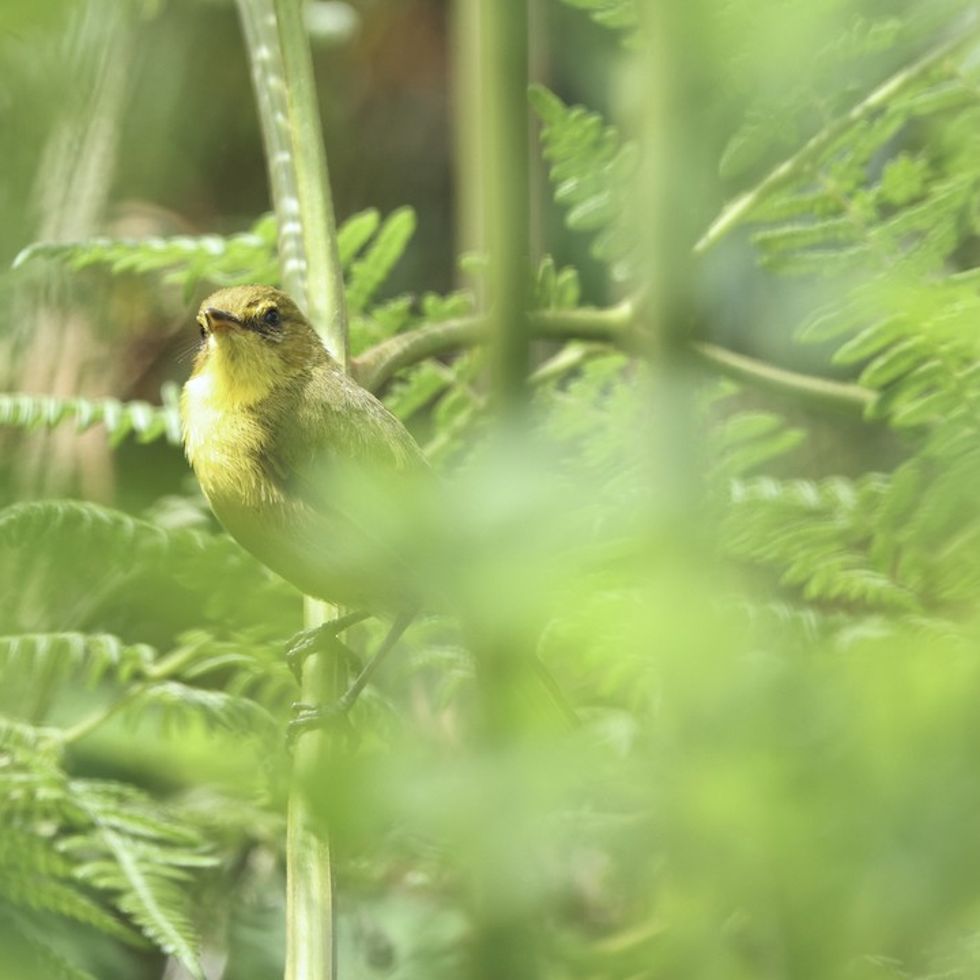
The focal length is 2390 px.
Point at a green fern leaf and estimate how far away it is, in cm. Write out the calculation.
Pixel: (172, 255)
Edges: (19, 255), (274, 255)
Span in pixels = 274 − 19 = 255 px
True span ≈ 6.2 cm
Depth = focal length × true span ÷ span in pixels = 2390 × 6.2 ÷ 255 = 58.1 cm
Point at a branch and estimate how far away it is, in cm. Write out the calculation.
Pixel: (605, 332)
Edges: (350, 361), (874, 395)
Span in pixels = √((874 − 350)² + (395 − 361)²) = 525 px
True span ≈ 12.7 cm
Depth = focal length × true span ÷ span in pixels = 2390 × 12.7 ÷ 525 = 57.8 cm
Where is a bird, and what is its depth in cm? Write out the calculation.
Pixel: (298, 467)
Edges: (229, 287), (373, 670)
Span in pixels = √((373 − 229)² + (670 − 287)²) = 409 px
True span ≈ 9.5 cm
Depth = focal length × true span ÷ span in pixels = 2390 × 9.5 ÷ 409 = 55.5 cm
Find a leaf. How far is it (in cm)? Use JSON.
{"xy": [7, 662], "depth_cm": 49.2}
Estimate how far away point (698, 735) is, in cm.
30.2
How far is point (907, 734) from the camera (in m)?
0.301
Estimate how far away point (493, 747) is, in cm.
29.8
